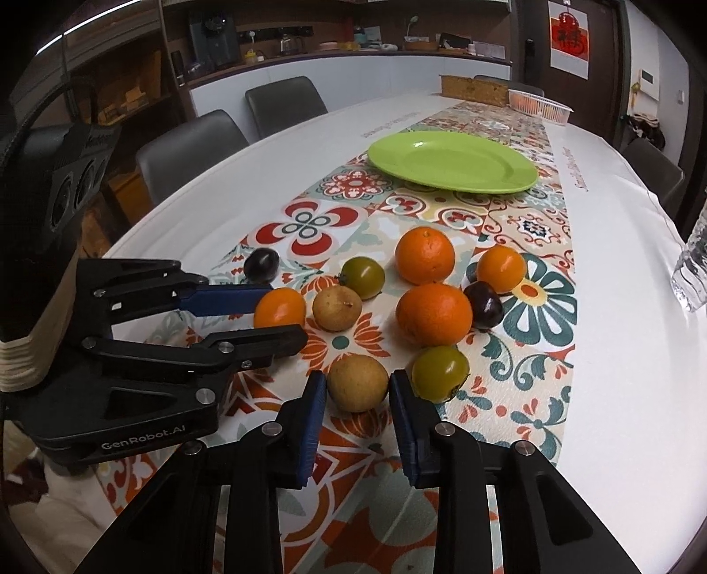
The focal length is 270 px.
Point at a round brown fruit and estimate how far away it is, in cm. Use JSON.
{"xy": [357, 384], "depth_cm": 10.6}
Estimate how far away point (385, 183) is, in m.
0.282
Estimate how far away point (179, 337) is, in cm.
17.3
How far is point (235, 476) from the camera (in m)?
0.052
